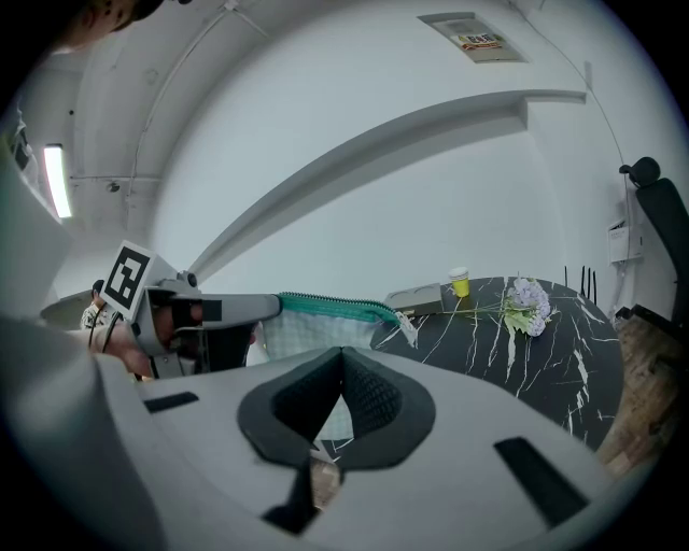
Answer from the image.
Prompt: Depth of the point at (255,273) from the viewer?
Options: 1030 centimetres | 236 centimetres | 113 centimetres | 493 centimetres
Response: 113 centimetres

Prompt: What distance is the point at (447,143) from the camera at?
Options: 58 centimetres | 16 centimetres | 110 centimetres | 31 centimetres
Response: 58 centimetres

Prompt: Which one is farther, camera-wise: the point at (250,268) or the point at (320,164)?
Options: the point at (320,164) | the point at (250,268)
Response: the point at (250,268)

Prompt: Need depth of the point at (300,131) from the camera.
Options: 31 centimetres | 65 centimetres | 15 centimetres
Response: 65 centimetres

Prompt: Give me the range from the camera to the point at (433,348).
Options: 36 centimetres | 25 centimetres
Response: 36 centimetres

